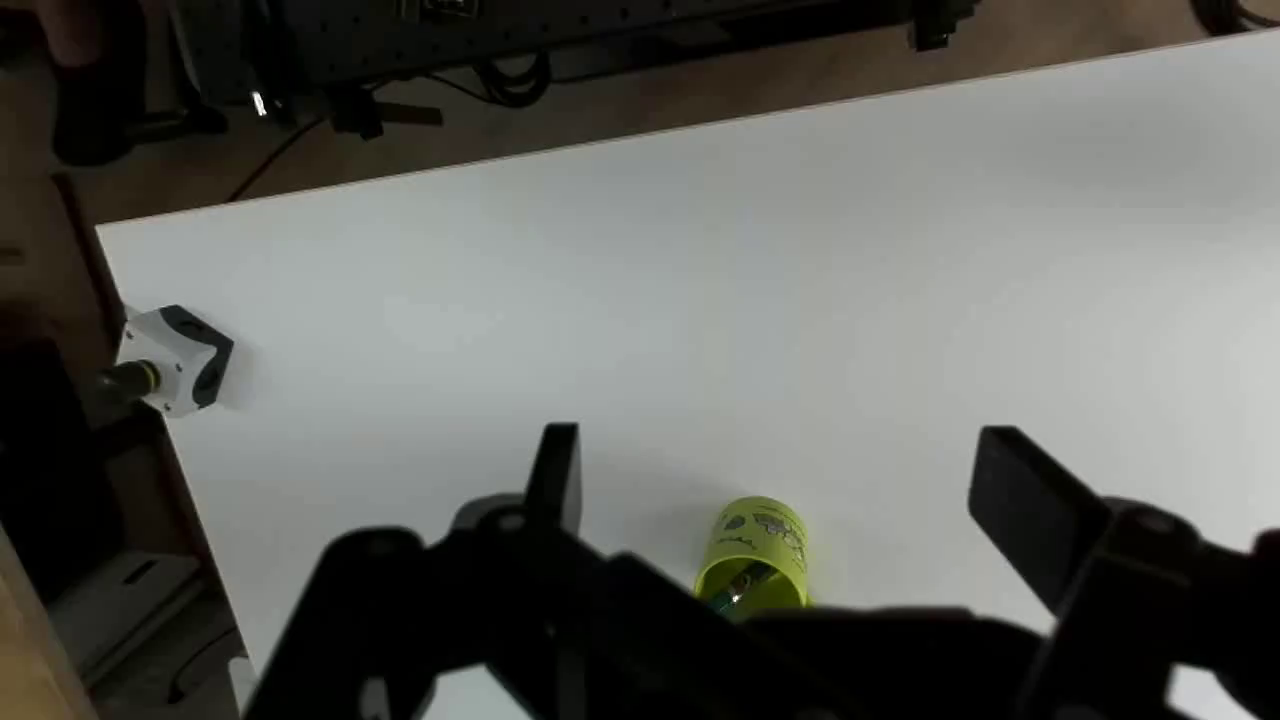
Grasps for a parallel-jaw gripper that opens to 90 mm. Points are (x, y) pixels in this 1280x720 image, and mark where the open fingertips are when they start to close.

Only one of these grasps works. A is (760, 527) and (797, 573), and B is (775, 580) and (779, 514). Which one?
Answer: B

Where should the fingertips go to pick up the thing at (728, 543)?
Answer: [[699, 550], [813, 572]]

